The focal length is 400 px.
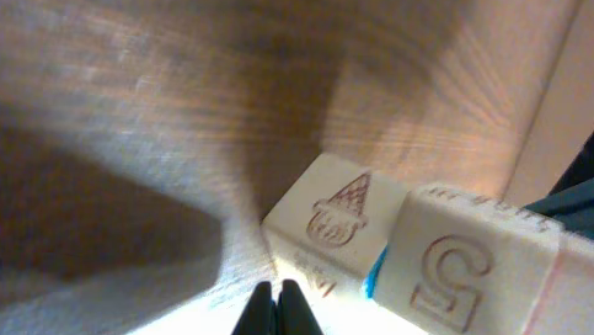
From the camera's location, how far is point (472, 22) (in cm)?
20.4

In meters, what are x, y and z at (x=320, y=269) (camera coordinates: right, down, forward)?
(0.006, 0.025, 0.100)

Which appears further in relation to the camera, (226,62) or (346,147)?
(346,147)

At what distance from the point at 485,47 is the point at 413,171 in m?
0.10

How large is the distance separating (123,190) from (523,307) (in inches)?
3.13

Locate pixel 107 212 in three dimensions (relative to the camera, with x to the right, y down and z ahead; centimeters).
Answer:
(-3.2, 0.7, 6.5)

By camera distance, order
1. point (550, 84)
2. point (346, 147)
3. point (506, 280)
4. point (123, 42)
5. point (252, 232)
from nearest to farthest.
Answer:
point (123, 42), point (506, 280), point (252, 232), point (346, 147), point (550, 84)

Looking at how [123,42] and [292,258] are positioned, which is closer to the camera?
[123,42]

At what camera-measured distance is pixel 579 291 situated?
0.256ft

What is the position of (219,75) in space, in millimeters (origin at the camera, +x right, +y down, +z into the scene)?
(-15, -17, 75)

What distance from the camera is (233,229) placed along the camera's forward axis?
0.10m

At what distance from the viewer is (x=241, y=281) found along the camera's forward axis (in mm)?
107

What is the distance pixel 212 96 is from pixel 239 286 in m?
0.06

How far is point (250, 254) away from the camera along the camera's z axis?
10.6 cm

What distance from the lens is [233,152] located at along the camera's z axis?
3.39 inches

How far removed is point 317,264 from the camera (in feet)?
0.33

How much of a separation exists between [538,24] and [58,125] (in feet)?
1.48

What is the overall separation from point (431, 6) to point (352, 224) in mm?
98

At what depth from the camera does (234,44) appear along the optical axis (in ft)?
0.25

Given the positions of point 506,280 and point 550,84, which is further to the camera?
point 550,84

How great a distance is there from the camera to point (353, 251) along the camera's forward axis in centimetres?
9.5

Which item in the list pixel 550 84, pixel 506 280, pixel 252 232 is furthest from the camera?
pixel 550 84
